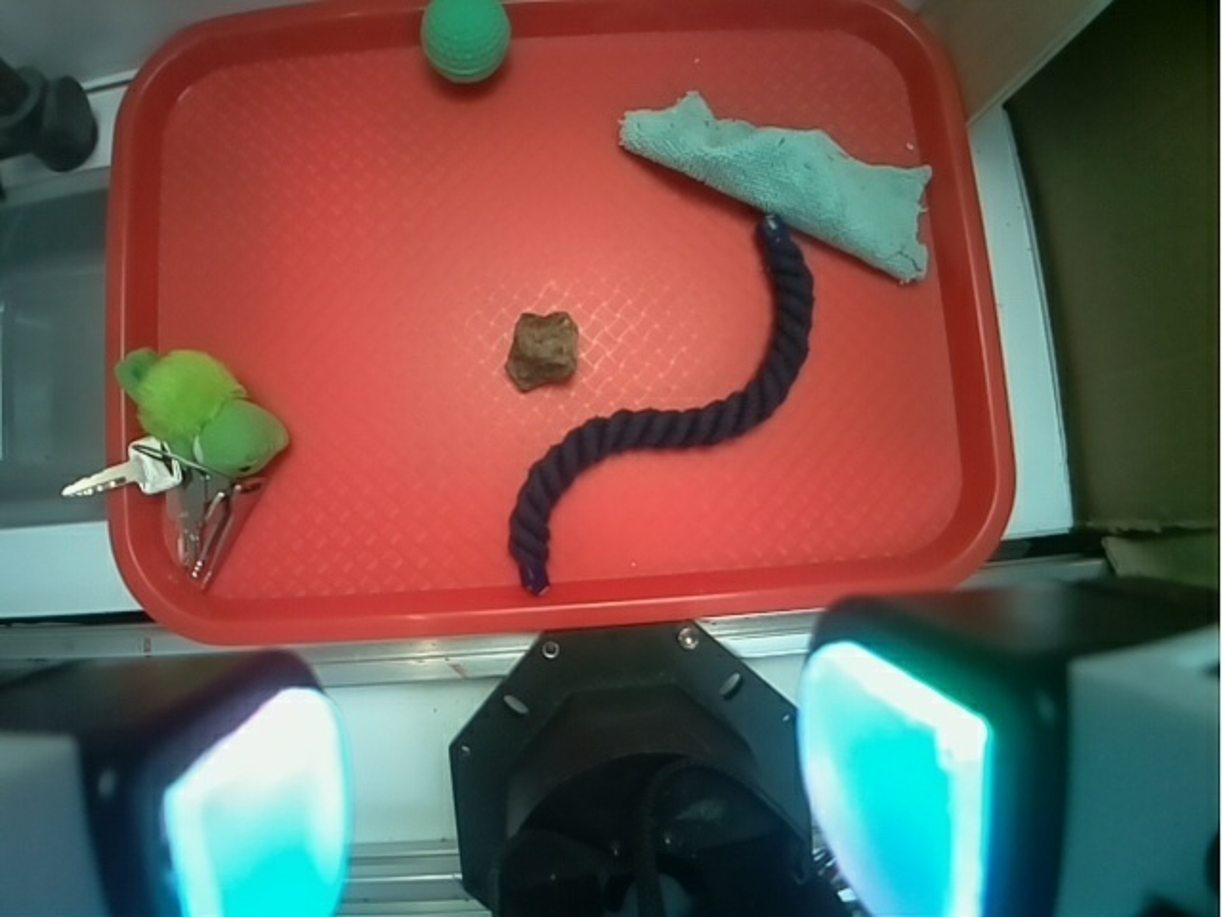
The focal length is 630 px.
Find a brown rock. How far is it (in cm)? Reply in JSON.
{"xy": [545, 350], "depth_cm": 28.5}
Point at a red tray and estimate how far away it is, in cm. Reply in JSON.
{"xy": [965, 287], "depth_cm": 28.8}
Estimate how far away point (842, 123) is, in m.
0.307
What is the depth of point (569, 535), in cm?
29.1
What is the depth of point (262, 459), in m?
0.277
